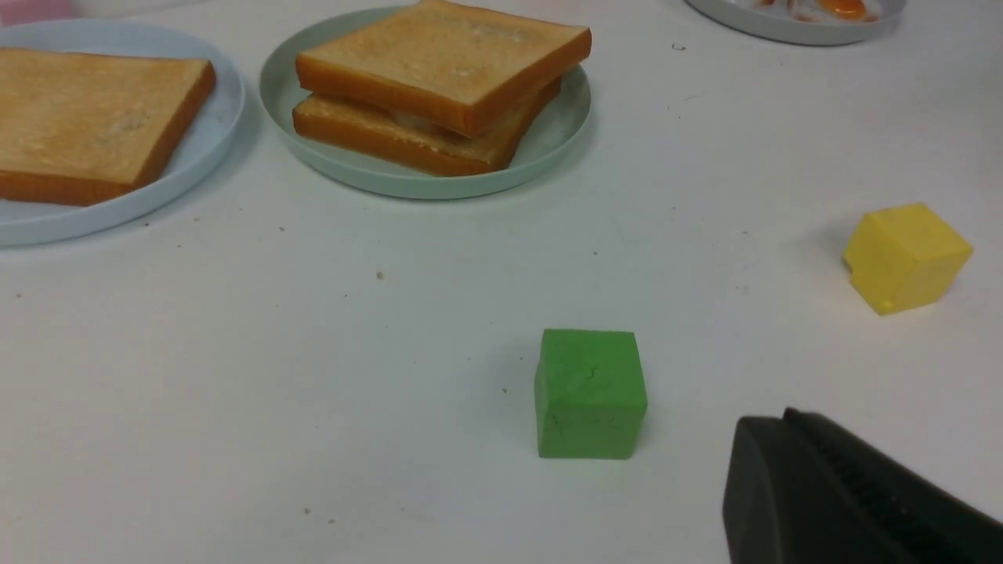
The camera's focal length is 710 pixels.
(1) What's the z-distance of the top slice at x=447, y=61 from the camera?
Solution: about 35.9cm
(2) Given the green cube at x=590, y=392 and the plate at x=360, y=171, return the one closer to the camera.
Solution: the green cube
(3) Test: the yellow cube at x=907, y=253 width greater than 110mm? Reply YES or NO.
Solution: NO
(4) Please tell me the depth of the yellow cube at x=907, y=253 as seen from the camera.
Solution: about 31.0cm
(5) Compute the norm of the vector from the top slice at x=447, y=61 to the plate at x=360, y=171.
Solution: about 7.3cm
